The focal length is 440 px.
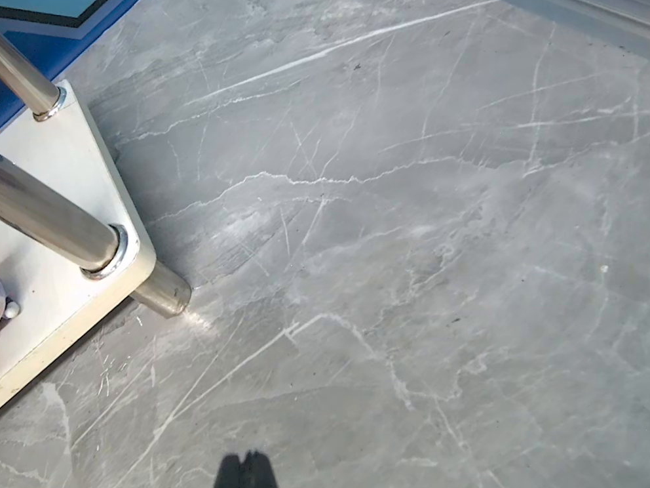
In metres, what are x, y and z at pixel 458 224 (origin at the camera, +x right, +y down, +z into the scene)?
(0.065, -0.010, 0.242)

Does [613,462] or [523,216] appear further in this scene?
[523,216]

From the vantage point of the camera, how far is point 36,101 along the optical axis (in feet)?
0.933

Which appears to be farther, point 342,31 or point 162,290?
point 342,31

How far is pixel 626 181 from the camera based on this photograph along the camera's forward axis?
0.752 ft

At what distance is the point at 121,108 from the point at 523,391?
367 millimetres

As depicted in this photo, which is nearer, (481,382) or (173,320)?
(481,382)

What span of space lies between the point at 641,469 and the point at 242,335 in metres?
0.173

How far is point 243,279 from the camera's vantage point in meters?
0.264

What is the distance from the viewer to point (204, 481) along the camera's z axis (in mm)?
221

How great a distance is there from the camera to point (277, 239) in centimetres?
27.0

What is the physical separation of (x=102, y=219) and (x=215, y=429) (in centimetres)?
12.3

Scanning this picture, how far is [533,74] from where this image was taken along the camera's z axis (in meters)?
0.268

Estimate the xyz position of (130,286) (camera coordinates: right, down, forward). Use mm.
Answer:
(-102, 20, 215)

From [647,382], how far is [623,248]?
0.171 feet

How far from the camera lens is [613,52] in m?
0.259

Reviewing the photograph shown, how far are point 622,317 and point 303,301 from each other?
0.139m

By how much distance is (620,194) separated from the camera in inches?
8.95

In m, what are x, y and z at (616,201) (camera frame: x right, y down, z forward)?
(0.128, -0.019, 0.227)

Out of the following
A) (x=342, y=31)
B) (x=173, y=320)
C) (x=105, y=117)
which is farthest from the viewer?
(x=105, y=117)

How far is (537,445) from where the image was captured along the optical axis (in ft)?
0.638

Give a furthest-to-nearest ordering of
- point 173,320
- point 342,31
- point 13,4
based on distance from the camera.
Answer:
1. point 13,4
2. point 342,31
3. point 173,320

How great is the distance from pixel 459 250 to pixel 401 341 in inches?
2.05
